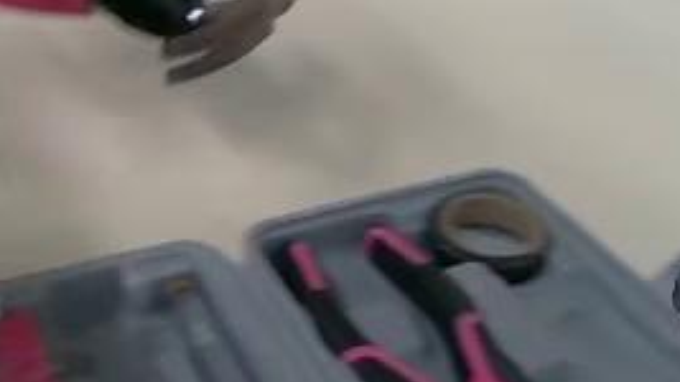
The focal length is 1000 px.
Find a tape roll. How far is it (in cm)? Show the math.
Position in the image: (477, 227)
Opposite edges: (431, 217), (549, 249)
Apparent span = sqrt((549 - 431)**2 + (249 - 217)**2) = 122 px
Physical span ~ 4.2 cm
Distance = focal length * physical span / apparent span = 1000 * 4.2 / 122 = 34.4 cm
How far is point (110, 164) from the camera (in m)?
0.405
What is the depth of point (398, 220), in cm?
35.2
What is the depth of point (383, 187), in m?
0.391
